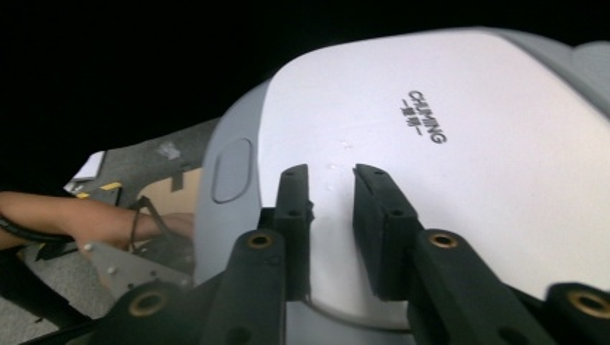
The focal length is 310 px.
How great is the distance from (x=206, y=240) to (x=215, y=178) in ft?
0.113

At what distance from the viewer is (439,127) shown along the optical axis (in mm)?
150

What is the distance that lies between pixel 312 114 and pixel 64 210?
319 millimetres

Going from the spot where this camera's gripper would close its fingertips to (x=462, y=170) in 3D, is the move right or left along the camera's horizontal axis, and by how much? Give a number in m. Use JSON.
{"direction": "right", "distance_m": 0.051}

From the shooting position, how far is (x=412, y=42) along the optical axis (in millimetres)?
200

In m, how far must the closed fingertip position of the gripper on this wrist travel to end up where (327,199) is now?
0.010

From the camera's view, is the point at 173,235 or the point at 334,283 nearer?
the point at 334,283

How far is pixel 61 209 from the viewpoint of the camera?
0.335m

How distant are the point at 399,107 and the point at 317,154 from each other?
0.052m

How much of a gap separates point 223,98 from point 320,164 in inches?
64.40

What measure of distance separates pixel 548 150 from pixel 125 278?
31.5 cm

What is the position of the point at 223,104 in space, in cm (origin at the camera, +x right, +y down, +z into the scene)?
(-44.0, -37.1, 170.6)

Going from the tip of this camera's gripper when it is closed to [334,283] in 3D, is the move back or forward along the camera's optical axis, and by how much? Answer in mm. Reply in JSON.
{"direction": "back", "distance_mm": 20}

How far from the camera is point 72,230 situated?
1.080ft

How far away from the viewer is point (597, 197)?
11.7 cm

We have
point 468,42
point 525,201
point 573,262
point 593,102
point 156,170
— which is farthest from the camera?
point 156,170

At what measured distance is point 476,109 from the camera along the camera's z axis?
0.502ft

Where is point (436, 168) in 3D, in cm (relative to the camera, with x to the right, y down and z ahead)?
(5.2, -0.1, 12.2)

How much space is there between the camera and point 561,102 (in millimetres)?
145

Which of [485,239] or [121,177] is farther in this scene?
[121,177]

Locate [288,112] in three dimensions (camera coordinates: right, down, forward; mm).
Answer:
(-9, -34, 177)

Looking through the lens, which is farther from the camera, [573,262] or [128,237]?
[128,237]

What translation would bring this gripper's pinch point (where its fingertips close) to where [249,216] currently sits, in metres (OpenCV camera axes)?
(-0.033, 0.013, 0.025)

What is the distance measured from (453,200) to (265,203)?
0.076 metres

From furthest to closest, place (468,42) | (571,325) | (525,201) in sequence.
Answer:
(468,42) → (525,201) → (571,325)

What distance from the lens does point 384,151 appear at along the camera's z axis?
0.456 feet

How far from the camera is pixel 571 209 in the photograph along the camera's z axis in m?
0.116
